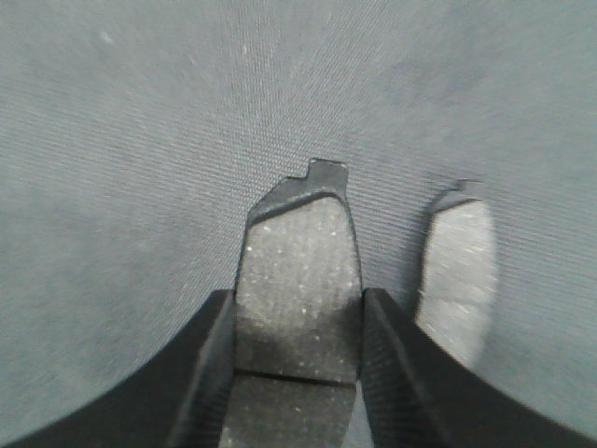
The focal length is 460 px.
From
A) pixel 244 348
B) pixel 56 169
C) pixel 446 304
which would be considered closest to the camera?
pixel 244 348

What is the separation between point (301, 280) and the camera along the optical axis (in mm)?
120

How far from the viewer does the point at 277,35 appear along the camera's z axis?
0.229 metres

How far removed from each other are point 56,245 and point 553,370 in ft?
0.854

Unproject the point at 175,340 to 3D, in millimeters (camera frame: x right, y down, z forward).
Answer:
(-24, 26, 93)

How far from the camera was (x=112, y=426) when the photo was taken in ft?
0.207

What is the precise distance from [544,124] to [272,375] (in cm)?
18.4

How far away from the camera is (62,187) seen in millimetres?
241

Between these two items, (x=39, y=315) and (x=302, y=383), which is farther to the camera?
(x=39, y=315)

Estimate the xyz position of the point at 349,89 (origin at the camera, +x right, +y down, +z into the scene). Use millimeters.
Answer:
(26, -61, 228)

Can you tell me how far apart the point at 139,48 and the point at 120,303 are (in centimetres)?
13.2

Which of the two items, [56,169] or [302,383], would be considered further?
[56,169]

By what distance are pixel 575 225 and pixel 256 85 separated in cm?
17.0

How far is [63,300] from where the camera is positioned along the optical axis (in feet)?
0.805

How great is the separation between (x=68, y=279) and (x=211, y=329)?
17.9cm

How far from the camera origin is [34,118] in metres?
0.240

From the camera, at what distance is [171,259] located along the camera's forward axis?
0.787 feet

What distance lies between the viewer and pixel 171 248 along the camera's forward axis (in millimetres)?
239

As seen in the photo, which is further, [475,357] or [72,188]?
[72,188]

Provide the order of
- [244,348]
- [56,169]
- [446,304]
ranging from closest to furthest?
[244,348], [446,304], [56,169]

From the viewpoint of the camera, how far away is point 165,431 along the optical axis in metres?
0.061

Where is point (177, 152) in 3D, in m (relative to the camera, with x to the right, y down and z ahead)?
(-0.060, -0.030, 0.236)

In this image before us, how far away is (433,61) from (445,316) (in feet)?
0.404
